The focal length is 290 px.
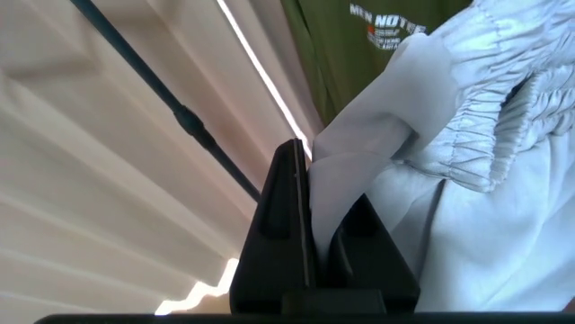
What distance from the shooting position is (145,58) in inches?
23.79

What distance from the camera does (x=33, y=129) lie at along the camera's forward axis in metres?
0.643

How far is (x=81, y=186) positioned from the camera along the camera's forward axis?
772 mm

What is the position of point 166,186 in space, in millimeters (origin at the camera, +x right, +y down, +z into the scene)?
(-321, 59, 820)

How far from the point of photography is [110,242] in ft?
2.995

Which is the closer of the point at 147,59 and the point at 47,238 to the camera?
the point at 147,59

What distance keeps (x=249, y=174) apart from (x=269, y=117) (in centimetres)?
22.9

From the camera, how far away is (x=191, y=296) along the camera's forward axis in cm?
130.4

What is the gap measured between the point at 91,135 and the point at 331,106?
564 mm

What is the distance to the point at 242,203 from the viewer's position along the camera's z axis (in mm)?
1056

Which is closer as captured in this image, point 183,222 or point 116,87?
point 116,87

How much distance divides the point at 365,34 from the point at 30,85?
0.623m

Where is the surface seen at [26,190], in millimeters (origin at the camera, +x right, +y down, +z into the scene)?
(-616, 59, 707)

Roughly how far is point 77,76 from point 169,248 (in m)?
0.671

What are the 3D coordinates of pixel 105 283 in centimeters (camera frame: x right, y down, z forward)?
(-61.6, 41.1, 102.6)

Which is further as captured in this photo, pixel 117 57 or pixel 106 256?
pixel 106 256

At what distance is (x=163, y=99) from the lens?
1.533 ft

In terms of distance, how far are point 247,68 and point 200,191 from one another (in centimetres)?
42.6

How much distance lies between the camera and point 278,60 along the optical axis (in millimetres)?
646

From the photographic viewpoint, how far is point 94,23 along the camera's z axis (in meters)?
0.372

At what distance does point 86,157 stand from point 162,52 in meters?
0.326
